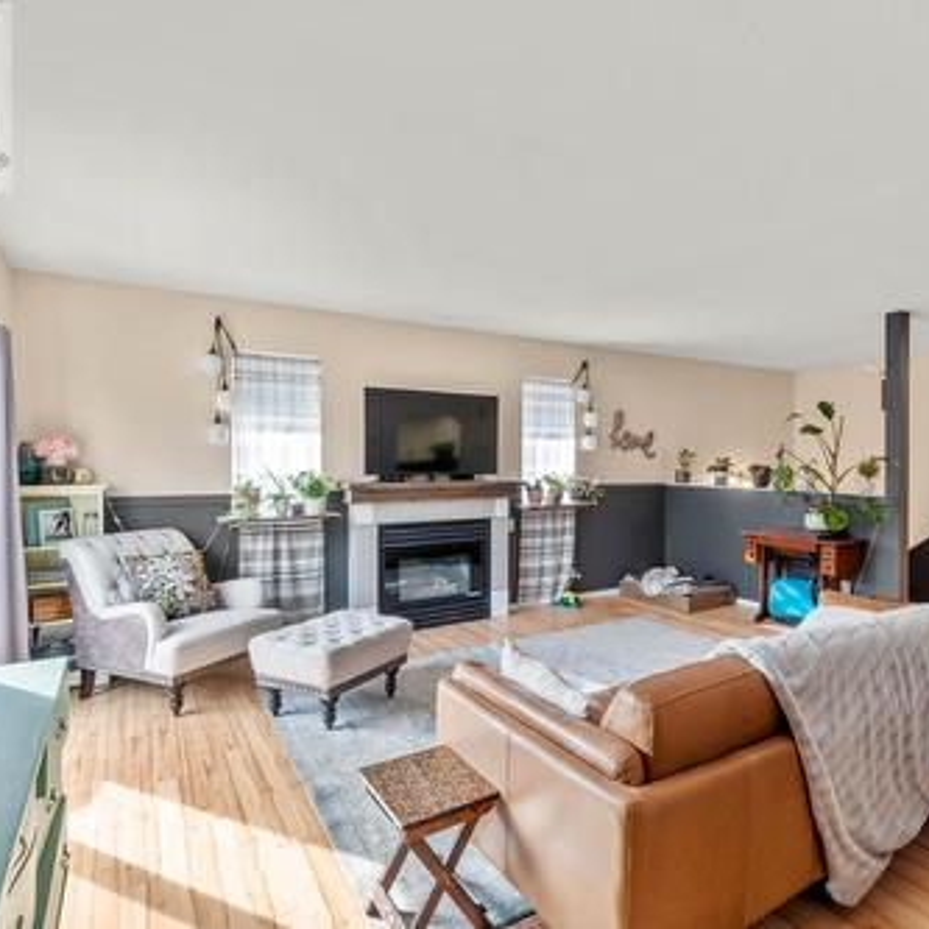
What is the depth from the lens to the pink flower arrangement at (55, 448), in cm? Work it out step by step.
Edges: (32, 448), (78, 448)
True size across the line of sight ≈ 28.5 cm
Apparent size = 78 - 32 = 46 px
Focal length ≈ 630 px
Depth = focal length × true size / apparent size = 630 × 28.5 / 46 = 390.3 cm
